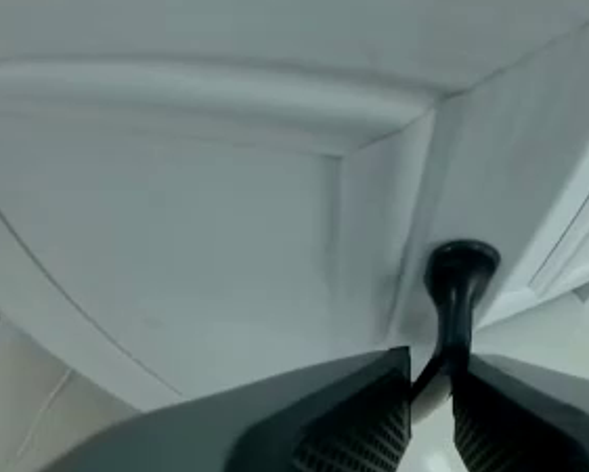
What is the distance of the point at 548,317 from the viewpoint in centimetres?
58.5

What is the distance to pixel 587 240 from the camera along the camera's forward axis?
0.312m

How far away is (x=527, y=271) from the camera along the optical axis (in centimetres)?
35.0

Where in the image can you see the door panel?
[183,143]

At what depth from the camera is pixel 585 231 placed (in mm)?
295

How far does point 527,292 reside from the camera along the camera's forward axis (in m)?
0.401
